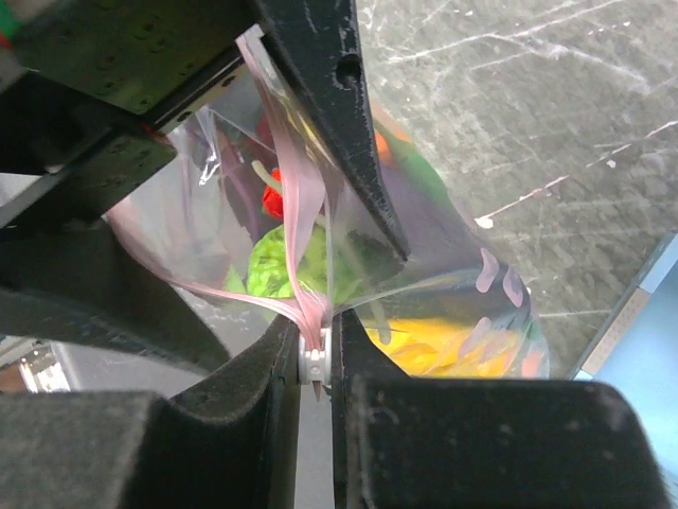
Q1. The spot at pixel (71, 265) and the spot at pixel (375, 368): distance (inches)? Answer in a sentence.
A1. They're about 3.8 inches apart.

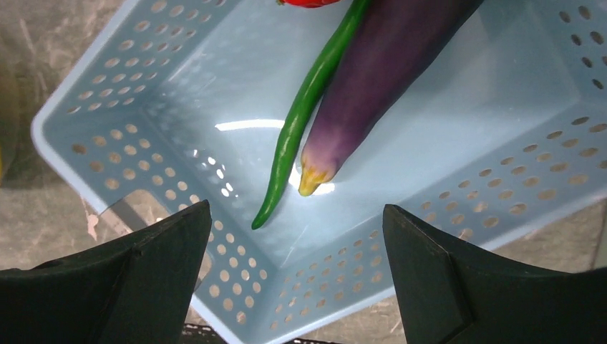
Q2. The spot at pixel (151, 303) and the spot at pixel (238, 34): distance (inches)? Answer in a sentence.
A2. They're about 7.4 inches apart.

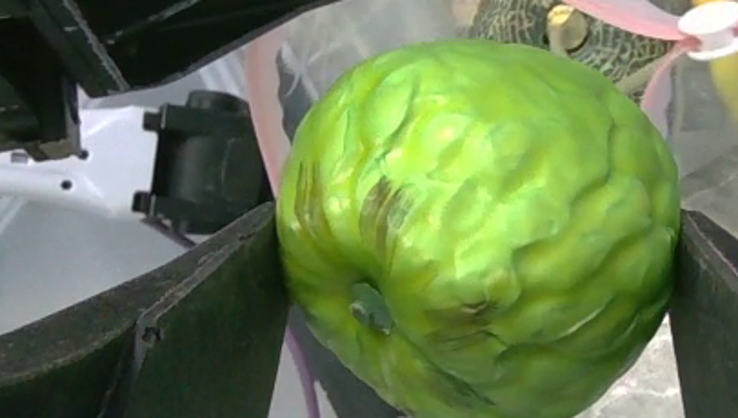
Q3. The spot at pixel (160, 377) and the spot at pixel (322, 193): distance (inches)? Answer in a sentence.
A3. They're about 1.5 inches apart.

